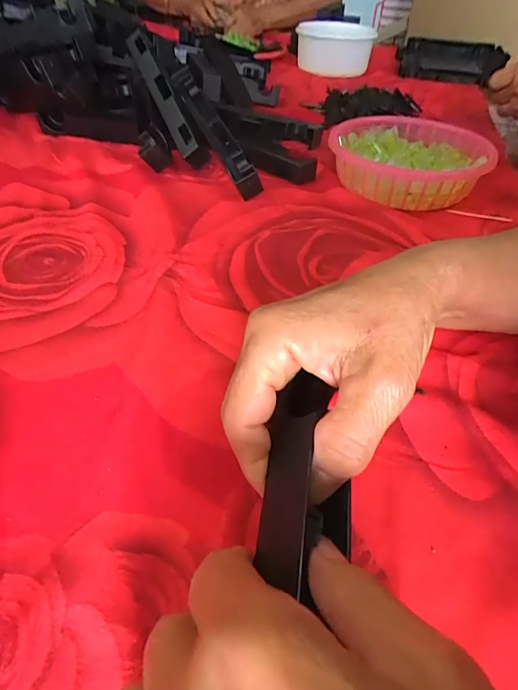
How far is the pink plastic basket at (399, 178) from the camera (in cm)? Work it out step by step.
Edge pixels: (328, 145), (498, 162)
Actual size ~ 19.1 cm
Apparent size = sqrt((498 - 328)**2 + (162 - 145)**2) = 171 px
Focal length ~ 430 px
Depth = focal length * actual size / apparent size = 430 * 19.1 / 171 = 48.0 cm
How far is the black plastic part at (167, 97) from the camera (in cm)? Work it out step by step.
Edge pixels: (130, 34), (203, 166)
Actual size ~ 17.6 cm
Apparent size = sqrt((203 - 130)**2 + (166 - 34)**2) = 151 px
Depth = focal length * actual size / apparent size = 430 * 17.6 / 151 = 50.1 cm
